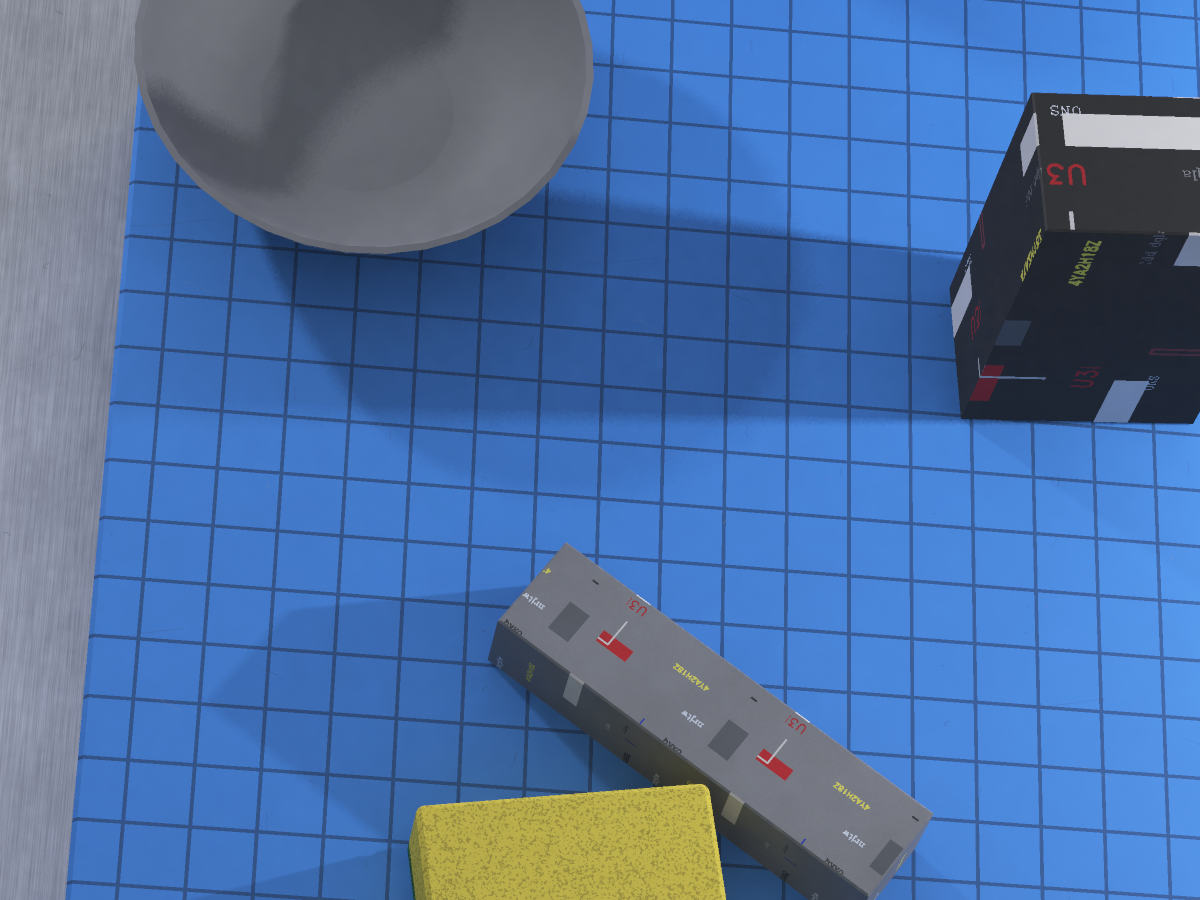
Prompt: is point x=123, y=151 behind the bowl at x=367, y=110 depth-wise
Answer in JSON.
Response: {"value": true}

Prompt: Point x=515, y=277 is how far from the camera, in metres? Roughly is fine. Answer in JSON.
Response: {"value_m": 1.7}

Prompt: Distance of the box at x=706, y=731 from the lens, in metres? Roughly is fine. Answer in JSON.
Response: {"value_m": 1.6}

Prompt: Estimate the real-world distance between the bowl at x=367, y=110 and the box at x=706, y=731. Give it in metres. Roughly is fine. Answer in JSON.
Response: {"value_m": 0.3}

